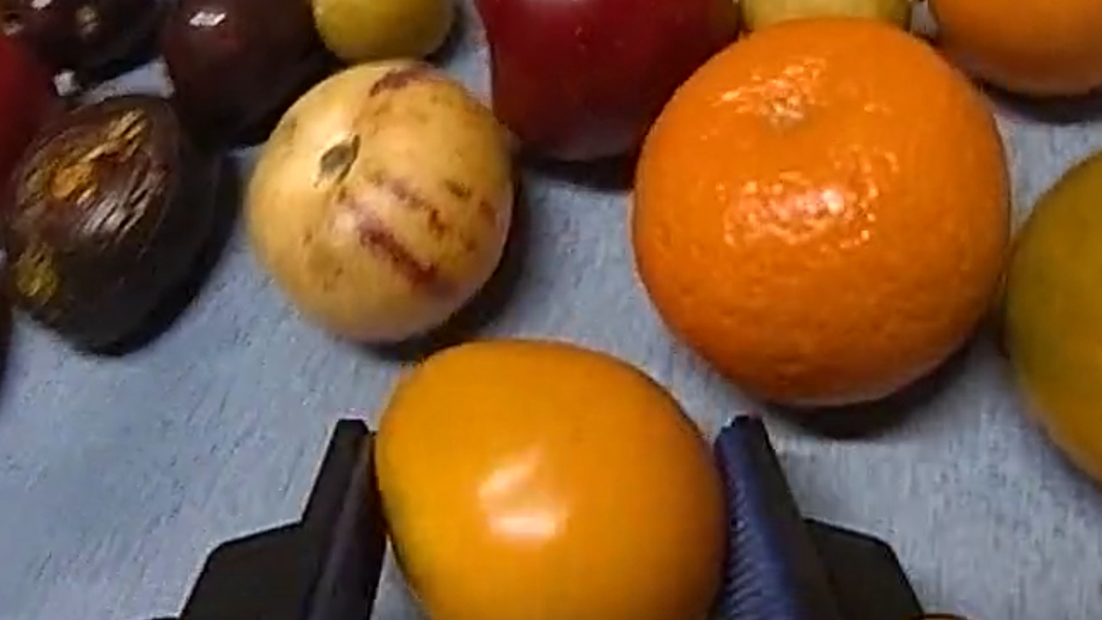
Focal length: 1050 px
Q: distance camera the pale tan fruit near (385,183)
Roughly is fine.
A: 14 centimetres.
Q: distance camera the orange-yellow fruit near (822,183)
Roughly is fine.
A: 11 centimetres.
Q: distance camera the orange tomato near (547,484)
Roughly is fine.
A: 10 centimetres.
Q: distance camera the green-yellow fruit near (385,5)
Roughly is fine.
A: 18 centimetres.
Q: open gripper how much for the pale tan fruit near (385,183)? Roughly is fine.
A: 4 centimetres.
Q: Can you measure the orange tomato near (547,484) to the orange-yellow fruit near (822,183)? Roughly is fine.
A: 4 centimetres.
